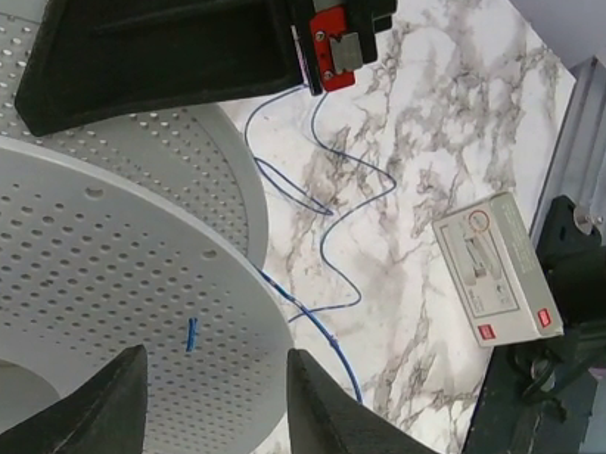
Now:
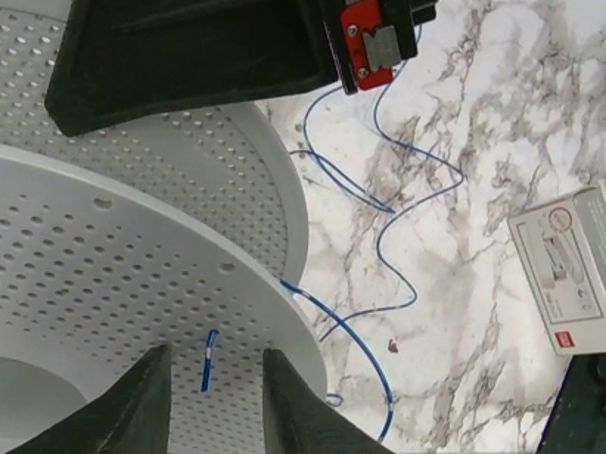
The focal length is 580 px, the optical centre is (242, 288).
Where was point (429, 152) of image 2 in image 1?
[361, 159]
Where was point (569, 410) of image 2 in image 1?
[493, 397]
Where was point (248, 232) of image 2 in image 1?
[211, 222]
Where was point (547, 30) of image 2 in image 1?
[459, 51]
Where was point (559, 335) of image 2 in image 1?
[481, 328]
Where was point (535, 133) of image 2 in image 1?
[453, 144]
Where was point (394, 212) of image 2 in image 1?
[332, 215]
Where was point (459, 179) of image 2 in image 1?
[389, 185]
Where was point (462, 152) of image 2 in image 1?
[389, 160]
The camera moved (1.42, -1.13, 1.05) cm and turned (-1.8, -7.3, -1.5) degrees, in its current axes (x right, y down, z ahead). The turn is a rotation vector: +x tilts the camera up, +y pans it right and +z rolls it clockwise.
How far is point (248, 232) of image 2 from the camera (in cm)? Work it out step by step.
Same point in image 1: (211, 222)
Lens distortion: small
With the camera's turn undone = (211, 222) rotated by (1.8, 7.3, 1.5) degrees = (287, 204)
Parallax in x = 287 - 248 = 39 px
Pixels from centre = 287 - 242 = 45 px
Depth = (focal length × move right - pixels from centre × move ahead) / parallax = (580 × 1.42 - 45 × 1.05) / 39 = (823.6 - 47.25) / 39 = 776.35 / 39 = 19.9 cm
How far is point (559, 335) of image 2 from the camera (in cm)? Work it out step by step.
Same point in image 1: (481, 328)
Lens distortion: small
With the camera's turn undone = (481, 328) rotated by (1.8, 7.3, 1.5) degrees = (571, 319)
Parallax in y = 319 - 335 = -16 px
Pixels from centre = 319 - 288 = 31 px
Depth = (focal length × move down - pixels from centre × move ahead) / parallax = (580 × (-1.13) - 31 × 1.05) / (-16) = (-655.4 - 32.55) / (-16) = -687.95 / (-16) = 43.0 cm
